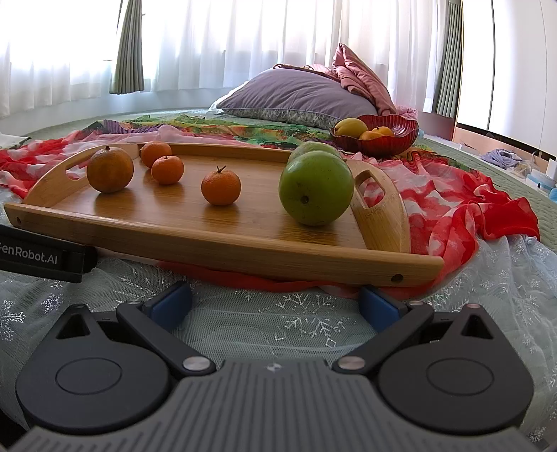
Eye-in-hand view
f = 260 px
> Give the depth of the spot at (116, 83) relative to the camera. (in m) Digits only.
1.338
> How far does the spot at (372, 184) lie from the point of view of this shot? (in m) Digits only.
0.292
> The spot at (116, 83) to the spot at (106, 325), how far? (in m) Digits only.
1.899
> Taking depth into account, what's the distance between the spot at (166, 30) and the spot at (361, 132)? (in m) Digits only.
1.696
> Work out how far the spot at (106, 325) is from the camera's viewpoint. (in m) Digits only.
0.072
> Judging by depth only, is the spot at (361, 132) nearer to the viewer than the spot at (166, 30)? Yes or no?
yes
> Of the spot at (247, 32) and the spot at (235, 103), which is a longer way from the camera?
spot at (247, 32)
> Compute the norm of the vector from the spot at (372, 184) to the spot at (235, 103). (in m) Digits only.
0.934
